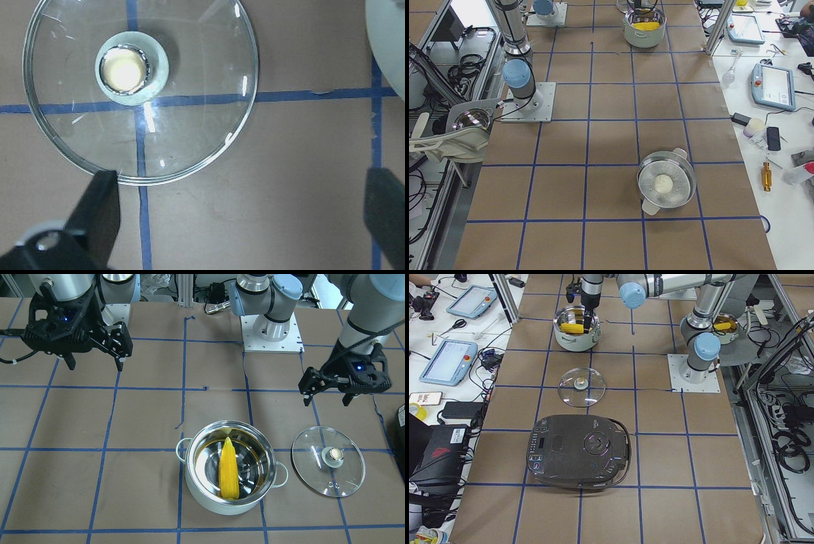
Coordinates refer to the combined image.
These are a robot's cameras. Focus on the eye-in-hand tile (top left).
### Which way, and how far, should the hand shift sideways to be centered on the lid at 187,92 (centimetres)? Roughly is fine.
left 4cm

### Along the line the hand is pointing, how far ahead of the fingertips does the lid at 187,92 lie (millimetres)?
roughly 254mm

